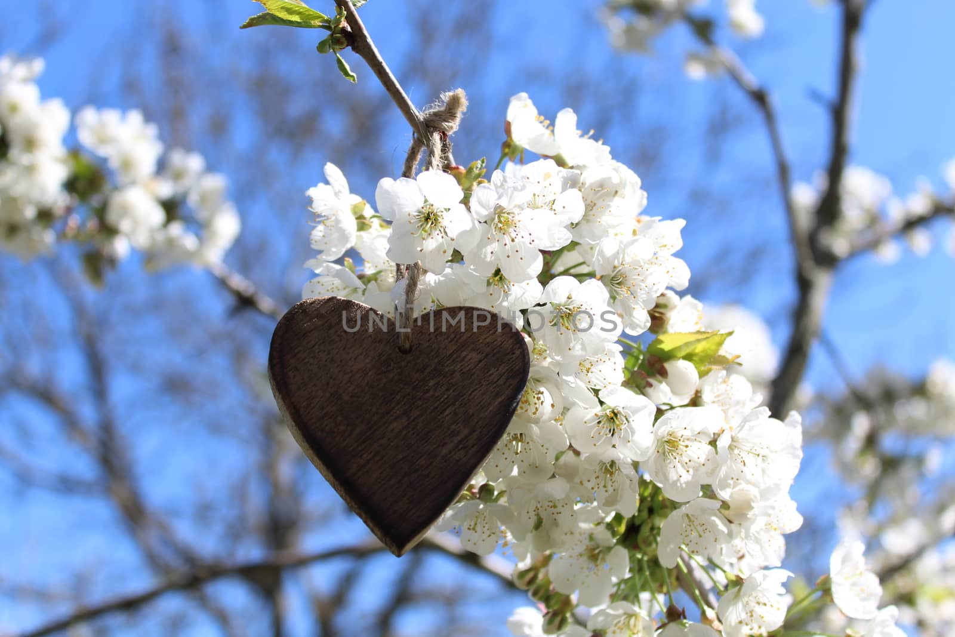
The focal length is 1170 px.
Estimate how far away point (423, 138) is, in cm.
33.7
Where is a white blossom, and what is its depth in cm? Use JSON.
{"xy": [425, 219], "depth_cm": 33.0}
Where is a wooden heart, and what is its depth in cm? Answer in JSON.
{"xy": [396, 404], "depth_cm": 32.4}
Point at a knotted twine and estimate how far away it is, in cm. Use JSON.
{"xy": [439, 159], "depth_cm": 33.8}
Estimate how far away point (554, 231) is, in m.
0.337
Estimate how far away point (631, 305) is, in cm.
35.3
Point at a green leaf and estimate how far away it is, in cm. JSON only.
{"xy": [690, 348], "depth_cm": 36.0}
